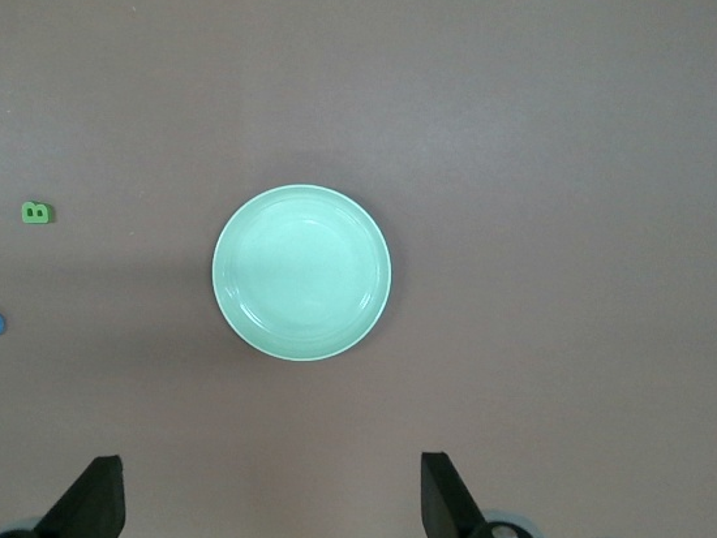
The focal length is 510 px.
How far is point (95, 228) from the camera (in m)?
0.586
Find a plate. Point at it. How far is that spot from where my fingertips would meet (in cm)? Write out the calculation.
Where the fingertips would meet: at (272, 463), depth ≈ 16.4 cm
Plate: at (300, 261), depth ≈ 57.6 cm
Forward = object depth - fingertip depth = 57.6 - 16.4 = 41.2 cm
Right of the fingertips ≈ 0.5 cm
Down from the fingertips ≈ -8.1 cm
Distance = sqrt(forward^2 + right^2 + down^2) = sqrt(41.2^2 + 0.5^2 + (-8.1)^2) = 42.0 cm
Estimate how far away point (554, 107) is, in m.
0.539
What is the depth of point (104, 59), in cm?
55.4
